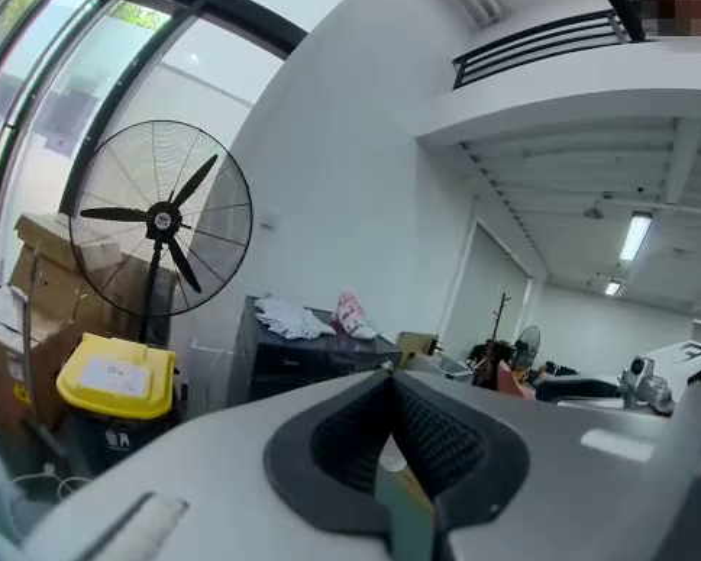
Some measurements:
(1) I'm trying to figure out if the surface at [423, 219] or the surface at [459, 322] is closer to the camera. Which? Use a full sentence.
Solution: Of the surface at [459, 322] and the surface at [423, 219], the one nearer the lens is the surface at [423, 219].
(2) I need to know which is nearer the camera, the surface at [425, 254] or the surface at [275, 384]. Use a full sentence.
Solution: Depth-wise, of the surface at [425, 254] and the surface at [275, 384], the nearer is the surface at [275, 384].
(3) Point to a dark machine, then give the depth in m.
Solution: [290, 364], 0.6 meters
